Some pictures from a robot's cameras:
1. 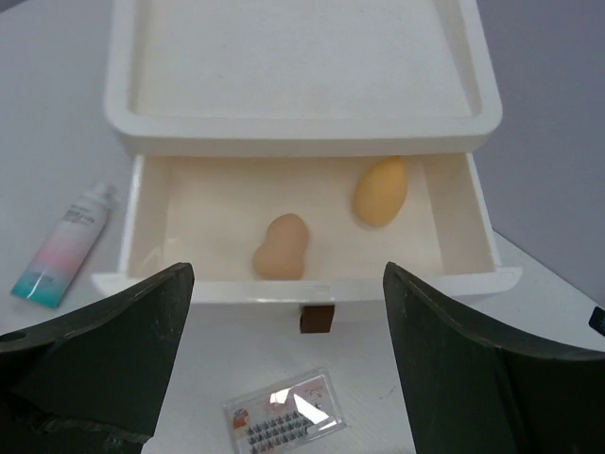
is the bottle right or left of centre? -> Left.
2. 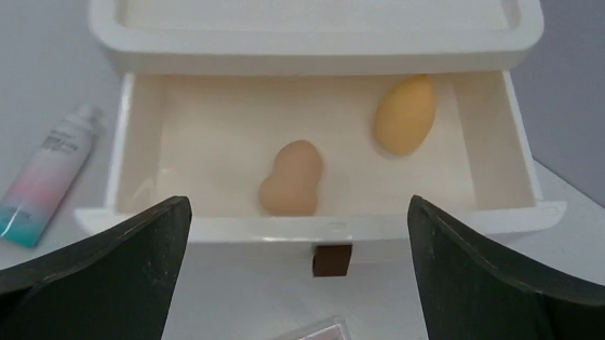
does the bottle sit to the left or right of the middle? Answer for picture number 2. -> Left.
